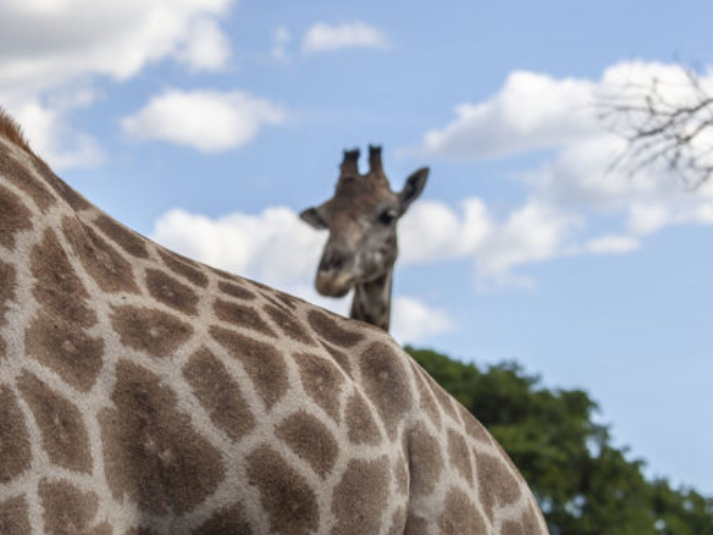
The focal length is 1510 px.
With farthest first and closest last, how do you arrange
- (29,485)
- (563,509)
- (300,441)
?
1. (563,509)
2. (300,441)
3. (29,485)

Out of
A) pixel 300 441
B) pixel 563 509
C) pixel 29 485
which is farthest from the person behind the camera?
pixel 563 509

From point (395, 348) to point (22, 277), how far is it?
1443mm

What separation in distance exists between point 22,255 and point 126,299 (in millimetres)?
317

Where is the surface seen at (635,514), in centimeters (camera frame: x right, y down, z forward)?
(484, 428, 2659)

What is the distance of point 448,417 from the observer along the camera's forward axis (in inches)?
181

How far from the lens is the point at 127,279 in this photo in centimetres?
376

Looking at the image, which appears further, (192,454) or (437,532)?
(437,532)

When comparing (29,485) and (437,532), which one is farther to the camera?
(437,532)

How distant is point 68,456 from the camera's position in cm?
329

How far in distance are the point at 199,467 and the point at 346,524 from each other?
50cm

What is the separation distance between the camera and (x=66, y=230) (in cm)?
364

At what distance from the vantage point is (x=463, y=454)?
4497 mm

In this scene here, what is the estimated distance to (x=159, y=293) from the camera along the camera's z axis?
12.5 ft

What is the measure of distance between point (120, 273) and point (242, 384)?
0.41m

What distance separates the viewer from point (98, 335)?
3494mm

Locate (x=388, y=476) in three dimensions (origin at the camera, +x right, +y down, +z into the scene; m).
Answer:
(0.09, 0.56, 4.06)

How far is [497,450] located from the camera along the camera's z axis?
4.78 meters

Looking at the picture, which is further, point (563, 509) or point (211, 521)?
point (563, 509)

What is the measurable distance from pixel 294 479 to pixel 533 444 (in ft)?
74.7

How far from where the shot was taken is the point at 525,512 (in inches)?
184

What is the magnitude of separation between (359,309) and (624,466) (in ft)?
68.6

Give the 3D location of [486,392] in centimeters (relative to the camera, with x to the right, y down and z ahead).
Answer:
(234, 227, 2762)
